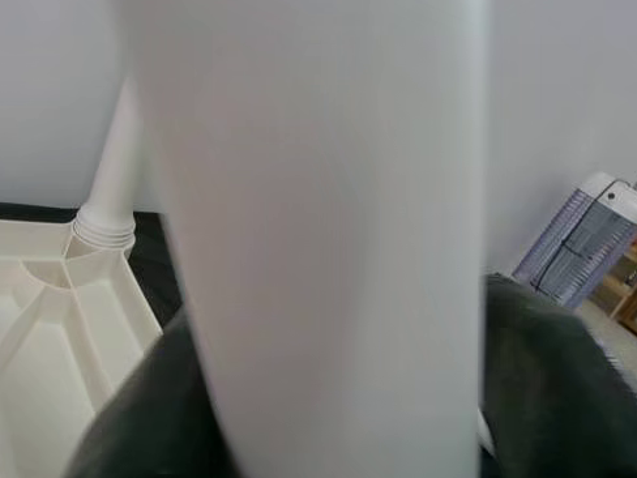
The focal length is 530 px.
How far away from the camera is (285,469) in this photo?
0.060m

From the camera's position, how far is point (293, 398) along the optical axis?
0.058 meters

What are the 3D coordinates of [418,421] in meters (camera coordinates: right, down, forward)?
(0.012, 0.021, 0.060)

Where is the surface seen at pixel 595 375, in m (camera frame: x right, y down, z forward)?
(0.033, 0.016, 0.062)

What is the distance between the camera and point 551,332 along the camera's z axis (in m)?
0.068

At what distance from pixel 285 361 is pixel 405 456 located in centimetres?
1.9

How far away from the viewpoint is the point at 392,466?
0.198 ft

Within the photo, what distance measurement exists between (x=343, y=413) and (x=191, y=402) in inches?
0.67

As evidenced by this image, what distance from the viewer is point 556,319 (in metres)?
0.070

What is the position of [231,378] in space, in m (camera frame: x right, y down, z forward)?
(-0.010, 0.016, 0.058)

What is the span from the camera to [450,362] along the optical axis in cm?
6.1

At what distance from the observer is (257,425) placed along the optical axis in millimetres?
59

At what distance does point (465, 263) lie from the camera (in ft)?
0.199

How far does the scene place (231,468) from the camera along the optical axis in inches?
2.41

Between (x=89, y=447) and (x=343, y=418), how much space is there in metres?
0.028
